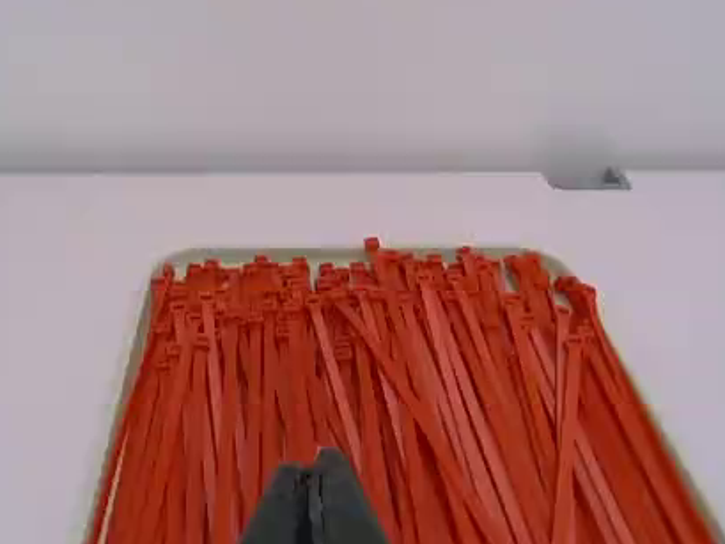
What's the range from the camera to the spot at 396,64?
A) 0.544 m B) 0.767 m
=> A)
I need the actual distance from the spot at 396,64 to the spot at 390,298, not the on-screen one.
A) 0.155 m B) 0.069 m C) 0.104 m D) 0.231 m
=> D)
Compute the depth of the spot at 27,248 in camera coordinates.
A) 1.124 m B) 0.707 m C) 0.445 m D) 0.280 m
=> C)
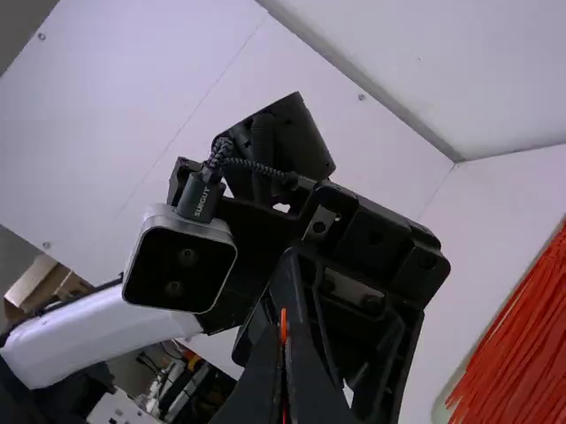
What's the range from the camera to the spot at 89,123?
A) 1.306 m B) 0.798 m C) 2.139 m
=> B)
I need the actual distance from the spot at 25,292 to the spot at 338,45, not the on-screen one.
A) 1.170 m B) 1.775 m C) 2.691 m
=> C)
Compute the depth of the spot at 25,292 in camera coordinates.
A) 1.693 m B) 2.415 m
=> B)
